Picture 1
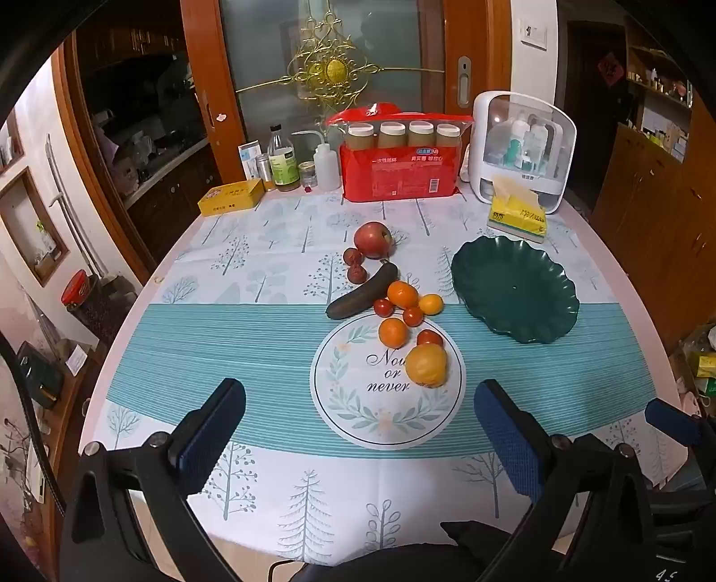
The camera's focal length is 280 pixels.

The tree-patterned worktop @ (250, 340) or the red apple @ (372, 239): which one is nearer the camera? the tree-patterned worktop
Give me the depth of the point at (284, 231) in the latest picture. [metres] 0.586 meters
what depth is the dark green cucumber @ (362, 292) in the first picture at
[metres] 0.403 meters
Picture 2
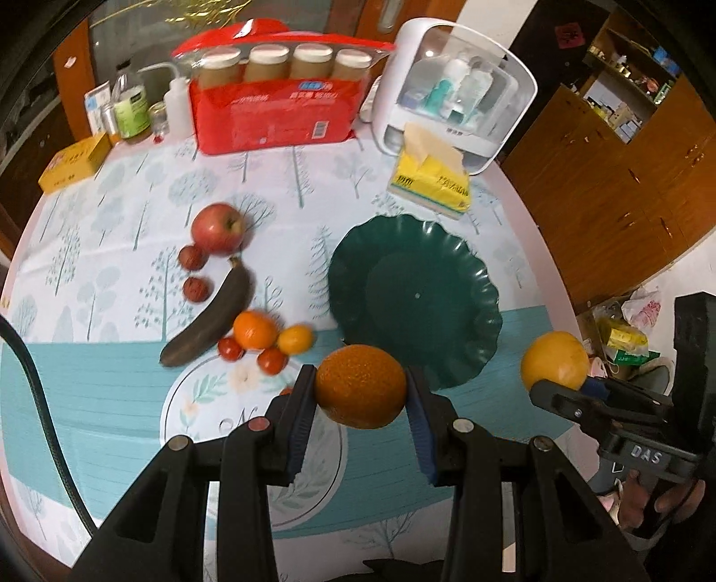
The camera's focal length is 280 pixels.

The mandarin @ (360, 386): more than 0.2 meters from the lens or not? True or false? false
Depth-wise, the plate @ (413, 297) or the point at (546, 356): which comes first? the point at (546, 356)
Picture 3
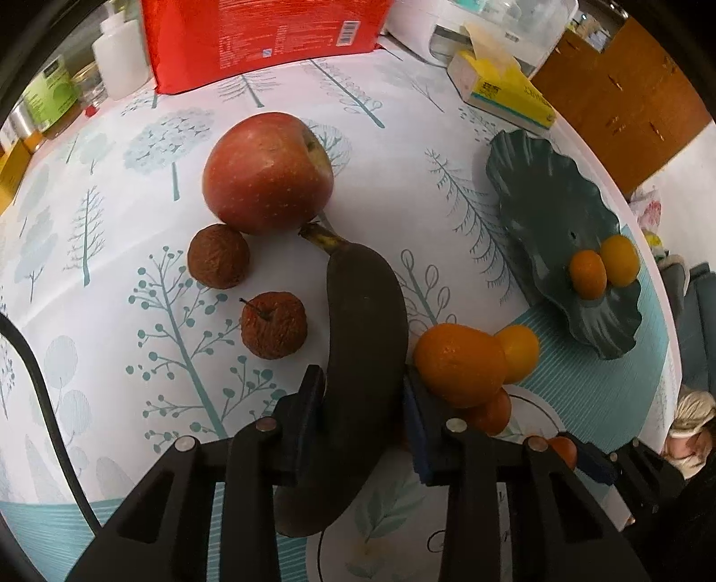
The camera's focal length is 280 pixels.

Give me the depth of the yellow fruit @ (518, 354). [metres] 0.124 meters
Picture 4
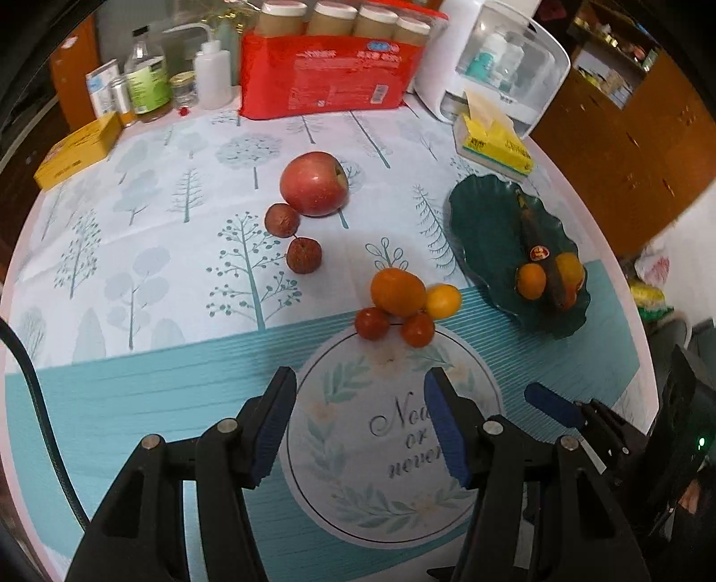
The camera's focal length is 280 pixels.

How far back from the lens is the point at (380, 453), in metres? 0.186 meters
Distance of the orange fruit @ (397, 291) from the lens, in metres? 0.208 meters
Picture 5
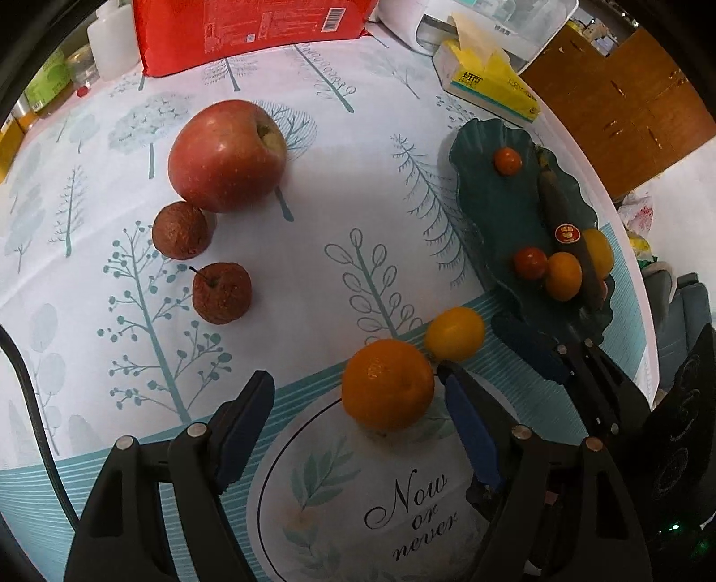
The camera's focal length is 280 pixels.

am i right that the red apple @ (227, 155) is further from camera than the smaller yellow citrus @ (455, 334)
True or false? false
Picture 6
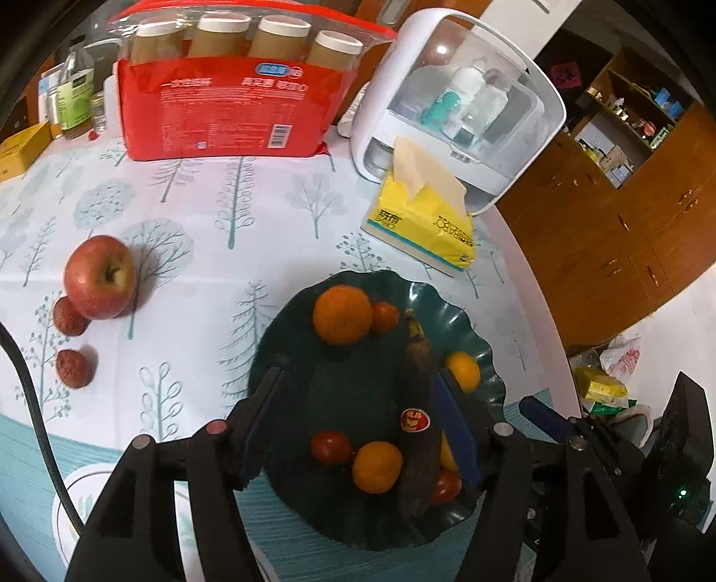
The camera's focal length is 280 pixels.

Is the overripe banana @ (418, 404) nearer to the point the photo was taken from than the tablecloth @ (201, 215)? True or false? true
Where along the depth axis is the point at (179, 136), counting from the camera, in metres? 0.239 meters
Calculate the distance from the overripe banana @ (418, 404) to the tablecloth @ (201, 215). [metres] 0.267 meters
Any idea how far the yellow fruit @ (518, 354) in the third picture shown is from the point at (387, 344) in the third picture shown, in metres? 0.074 meters
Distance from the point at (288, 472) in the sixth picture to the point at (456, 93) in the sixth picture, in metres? 0.497 meters
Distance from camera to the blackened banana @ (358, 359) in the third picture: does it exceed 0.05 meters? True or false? true
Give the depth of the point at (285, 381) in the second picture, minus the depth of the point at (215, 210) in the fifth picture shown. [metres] 0.144 meters
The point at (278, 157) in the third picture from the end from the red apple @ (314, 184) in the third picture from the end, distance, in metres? 0.126 meters
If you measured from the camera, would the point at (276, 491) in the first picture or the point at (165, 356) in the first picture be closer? the point at (276, 491) in the first picture
